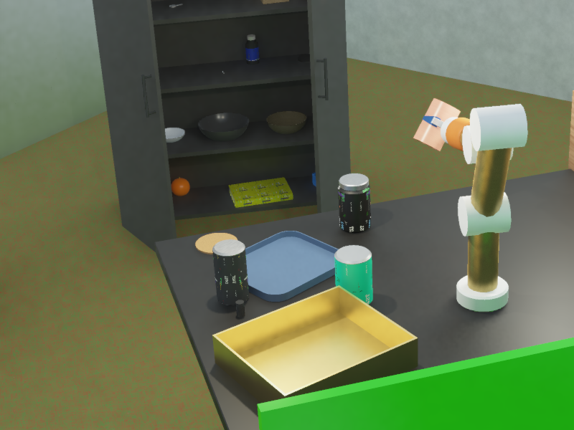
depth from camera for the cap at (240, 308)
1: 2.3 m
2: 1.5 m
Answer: 1
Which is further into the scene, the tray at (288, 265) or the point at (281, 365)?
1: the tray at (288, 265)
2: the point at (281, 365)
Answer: 1
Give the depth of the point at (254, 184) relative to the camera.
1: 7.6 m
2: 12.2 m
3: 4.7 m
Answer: 3
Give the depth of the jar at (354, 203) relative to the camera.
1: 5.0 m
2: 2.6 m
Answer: 2
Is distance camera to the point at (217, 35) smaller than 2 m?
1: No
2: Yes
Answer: 1
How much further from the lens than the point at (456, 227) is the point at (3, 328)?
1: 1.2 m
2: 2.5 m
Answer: 1
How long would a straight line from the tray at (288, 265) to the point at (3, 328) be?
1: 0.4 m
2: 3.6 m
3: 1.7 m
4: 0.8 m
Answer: 3
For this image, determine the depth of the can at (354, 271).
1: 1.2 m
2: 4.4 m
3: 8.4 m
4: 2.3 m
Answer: 4
